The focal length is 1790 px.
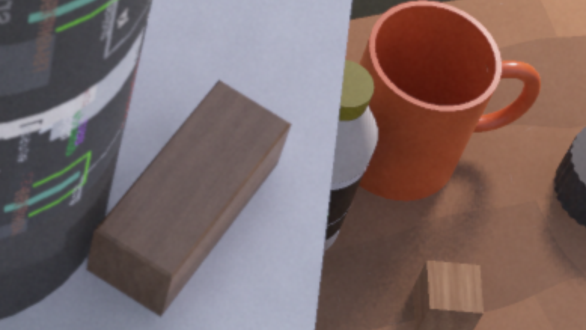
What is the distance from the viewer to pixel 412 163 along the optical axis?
3.337 ft

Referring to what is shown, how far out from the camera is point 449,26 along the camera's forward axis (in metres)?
1.03

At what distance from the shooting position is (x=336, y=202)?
969mm

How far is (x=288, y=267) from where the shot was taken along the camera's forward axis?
45.7cm

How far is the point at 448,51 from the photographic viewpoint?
104.2 centimetres

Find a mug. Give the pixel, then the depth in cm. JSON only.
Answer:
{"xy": [436, 74], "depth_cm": 106.1}

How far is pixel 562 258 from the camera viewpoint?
1.05 m

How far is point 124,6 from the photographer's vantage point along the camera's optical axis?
35.5 cm

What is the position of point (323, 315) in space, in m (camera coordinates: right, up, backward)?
(0.017, -0.084, -0.996)

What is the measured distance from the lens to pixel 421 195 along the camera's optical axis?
104.9 cm

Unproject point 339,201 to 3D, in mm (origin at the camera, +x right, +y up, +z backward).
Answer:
(25, -20, -970)
